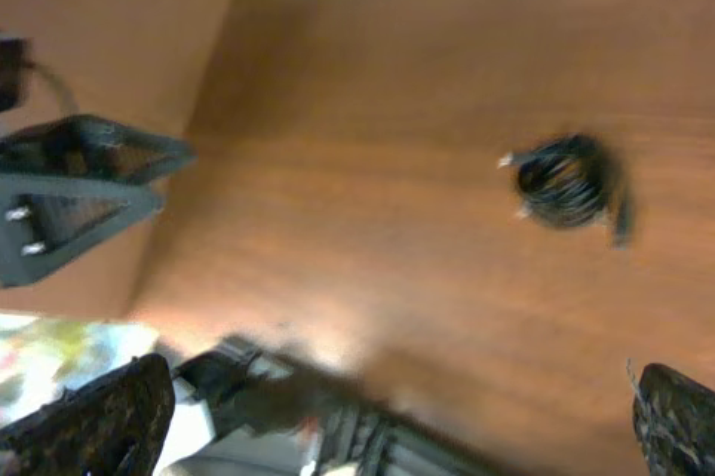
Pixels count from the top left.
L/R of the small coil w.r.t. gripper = Right.
